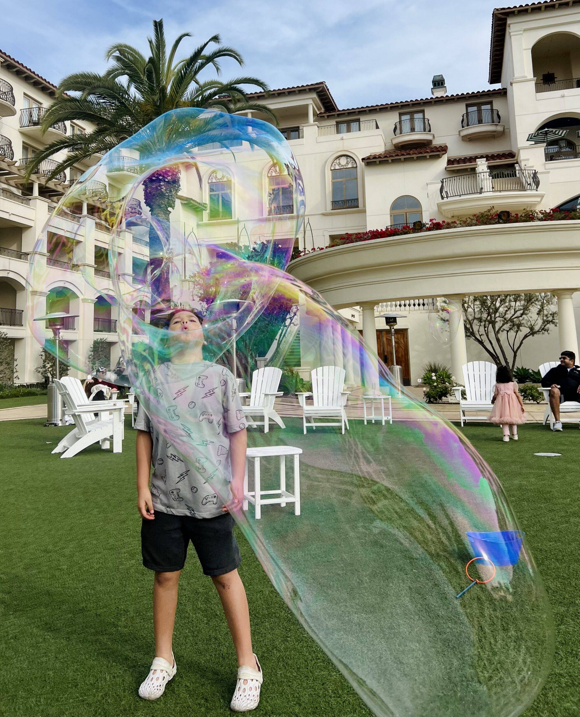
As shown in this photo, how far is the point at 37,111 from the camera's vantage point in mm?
31922

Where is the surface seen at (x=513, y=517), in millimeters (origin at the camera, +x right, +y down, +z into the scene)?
(1040, 741, 2406)

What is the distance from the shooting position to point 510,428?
1020cm

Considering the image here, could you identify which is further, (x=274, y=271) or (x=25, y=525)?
(x=25, y=525)

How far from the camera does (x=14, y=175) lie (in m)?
29.3

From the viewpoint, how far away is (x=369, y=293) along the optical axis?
573 inches

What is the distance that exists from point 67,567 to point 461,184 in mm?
27415

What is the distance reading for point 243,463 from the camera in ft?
7.44

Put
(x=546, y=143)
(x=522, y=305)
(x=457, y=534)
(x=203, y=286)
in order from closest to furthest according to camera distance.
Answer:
(x=457, y=534) → (x=203, y=286) → (x=522, y=305) → (x=546, y=143)

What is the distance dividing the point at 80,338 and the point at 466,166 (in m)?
28.5

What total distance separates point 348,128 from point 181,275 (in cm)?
3450

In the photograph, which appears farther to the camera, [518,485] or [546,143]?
[546,143]

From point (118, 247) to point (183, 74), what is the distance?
555 inches

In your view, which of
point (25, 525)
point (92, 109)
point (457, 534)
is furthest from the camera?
point (92, 109)

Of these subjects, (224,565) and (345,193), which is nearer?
(224,565)

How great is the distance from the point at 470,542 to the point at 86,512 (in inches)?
172

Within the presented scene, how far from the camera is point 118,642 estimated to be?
283 centimetres

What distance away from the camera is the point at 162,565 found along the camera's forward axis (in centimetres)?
225

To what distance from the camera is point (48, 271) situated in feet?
11.0

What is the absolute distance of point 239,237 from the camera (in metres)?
3.20

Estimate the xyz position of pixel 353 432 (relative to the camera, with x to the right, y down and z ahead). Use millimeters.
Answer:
(352, 415, 2879)

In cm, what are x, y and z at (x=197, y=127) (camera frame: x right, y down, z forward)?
(-55, -137, 307)

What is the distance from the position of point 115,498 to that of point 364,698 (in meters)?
4.71
